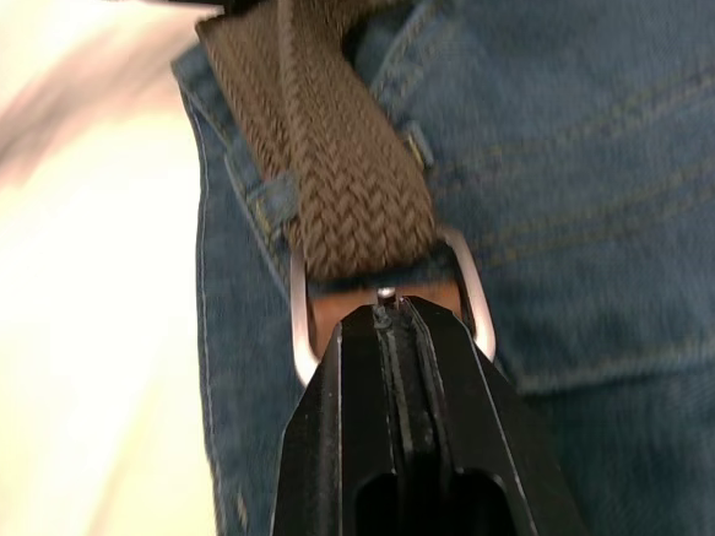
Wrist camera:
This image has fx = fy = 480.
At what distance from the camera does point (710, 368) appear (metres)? Depth: 0.088 m.
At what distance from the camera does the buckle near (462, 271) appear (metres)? Depth: 0.098 m.
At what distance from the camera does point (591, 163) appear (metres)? Depth: 0.119 m.
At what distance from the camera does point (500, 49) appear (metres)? Depth: 0.136 m.
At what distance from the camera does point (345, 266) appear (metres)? Depth: 0.100 m.
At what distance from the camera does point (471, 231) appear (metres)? Depth: 0.115 m.
